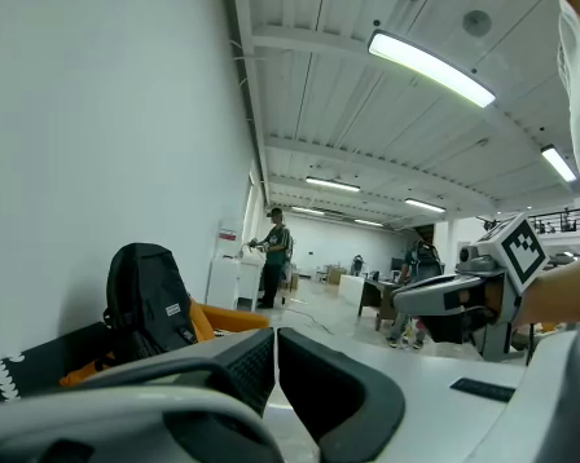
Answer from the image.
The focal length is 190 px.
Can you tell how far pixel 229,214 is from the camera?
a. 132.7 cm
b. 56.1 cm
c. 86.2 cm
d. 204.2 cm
d.
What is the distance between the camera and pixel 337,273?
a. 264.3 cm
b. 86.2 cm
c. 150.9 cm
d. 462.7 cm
d.
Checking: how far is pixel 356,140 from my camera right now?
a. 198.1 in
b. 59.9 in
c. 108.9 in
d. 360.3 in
c.
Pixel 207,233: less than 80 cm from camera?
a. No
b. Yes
a.
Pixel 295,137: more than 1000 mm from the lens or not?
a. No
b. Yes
b.
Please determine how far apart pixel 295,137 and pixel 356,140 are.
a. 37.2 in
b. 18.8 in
a.
